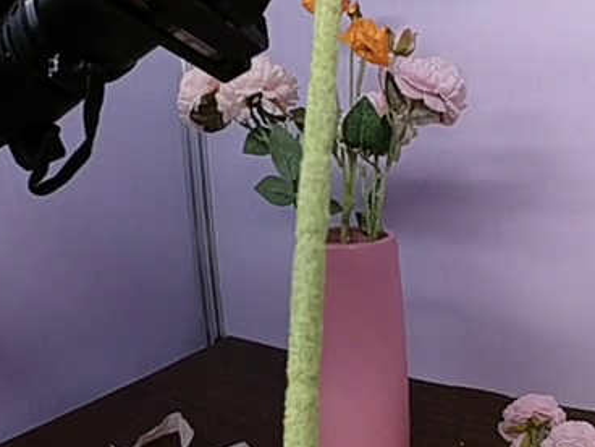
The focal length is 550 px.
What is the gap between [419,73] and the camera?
1.540ft

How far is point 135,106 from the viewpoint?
862 millimetres

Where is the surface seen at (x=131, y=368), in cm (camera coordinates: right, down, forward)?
(-28.2, 24.6, 88.6)

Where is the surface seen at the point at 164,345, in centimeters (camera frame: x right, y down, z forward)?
(-23.8, 21.8, 94.6)

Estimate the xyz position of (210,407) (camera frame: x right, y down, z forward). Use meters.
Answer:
(-0.121, 0.256, 0.732)

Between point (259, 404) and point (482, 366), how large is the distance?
31.9 centimetres

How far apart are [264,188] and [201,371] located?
438 mm

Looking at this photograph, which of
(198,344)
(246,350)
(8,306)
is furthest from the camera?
(198,344)

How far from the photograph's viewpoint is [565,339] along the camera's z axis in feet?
2.143

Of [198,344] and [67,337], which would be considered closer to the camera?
[67,337]

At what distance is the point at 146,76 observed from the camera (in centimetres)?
87.7

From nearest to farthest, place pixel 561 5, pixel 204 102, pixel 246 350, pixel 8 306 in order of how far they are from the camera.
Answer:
1. pixel 204 102
2. pixel 561 5
3. pixel 8 306
4. pixel 246 350

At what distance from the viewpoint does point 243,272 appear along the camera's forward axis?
971 mm

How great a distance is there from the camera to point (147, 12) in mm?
174

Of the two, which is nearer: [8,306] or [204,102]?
[204,102]

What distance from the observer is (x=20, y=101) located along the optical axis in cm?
21.7

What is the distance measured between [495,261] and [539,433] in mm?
241

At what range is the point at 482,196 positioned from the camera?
0.697m

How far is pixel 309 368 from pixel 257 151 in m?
0.467

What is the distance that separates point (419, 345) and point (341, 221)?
1.102 feet

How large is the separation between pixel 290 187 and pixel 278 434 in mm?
333

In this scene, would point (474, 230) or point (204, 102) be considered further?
point (474, 230)

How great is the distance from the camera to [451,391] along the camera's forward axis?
737mm
